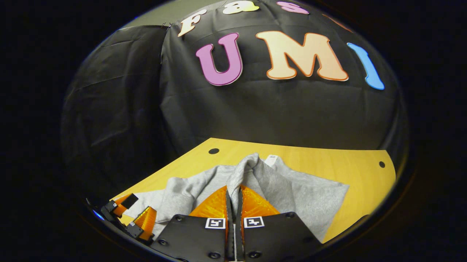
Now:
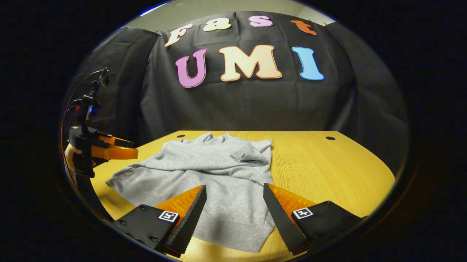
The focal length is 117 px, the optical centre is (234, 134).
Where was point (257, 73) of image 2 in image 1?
[319, 71]
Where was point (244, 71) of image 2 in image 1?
[301, 66]
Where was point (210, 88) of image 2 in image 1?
[250, 87]
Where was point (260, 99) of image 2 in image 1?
[321, 108]
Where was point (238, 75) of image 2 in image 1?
[292, 71]
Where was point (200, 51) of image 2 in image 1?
[228, 37]
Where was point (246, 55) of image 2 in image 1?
[297, 43]
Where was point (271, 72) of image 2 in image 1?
[335, 72]
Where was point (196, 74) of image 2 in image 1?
[228, 67]
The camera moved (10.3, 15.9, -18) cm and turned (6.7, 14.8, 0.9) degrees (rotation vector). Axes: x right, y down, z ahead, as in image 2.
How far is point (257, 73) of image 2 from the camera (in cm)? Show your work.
Same point in image 1: (319, 71)
Lens distortion: too large to triangulate
Depth ~ 61.4 cm
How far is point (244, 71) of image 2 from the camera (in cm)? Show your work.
Same point in image 1: (301, 66)
Lens distortion: too large to triangulate
Depth ~ 62.3 cm
